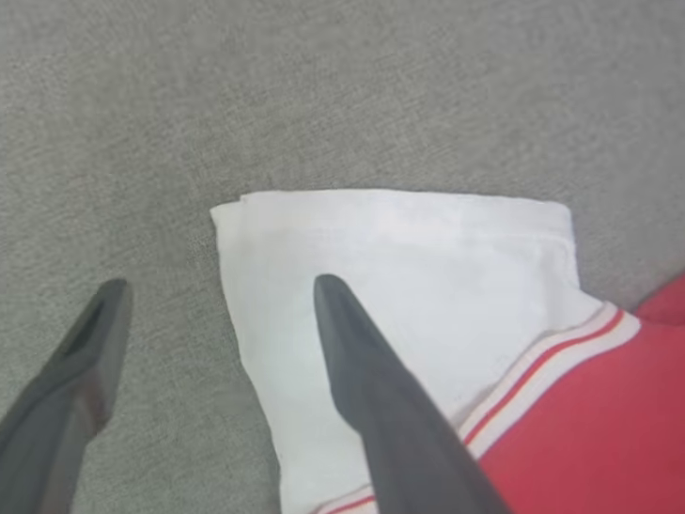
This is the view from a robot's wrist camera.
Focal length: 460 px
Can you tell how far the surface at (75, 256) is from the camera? approx. 15.6 centimeters
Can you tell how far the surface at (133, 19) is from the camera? approx. 17.0 centimeters
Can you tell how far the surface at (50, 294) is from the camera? approx. 15.2 centimeters
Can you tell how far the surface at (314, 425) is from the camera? approx. 17.9 centimeters
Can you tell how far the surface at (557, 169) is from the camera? approx. 22.1 centimeters
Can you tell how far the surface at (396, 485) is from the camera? approx. 6.9 centimeters
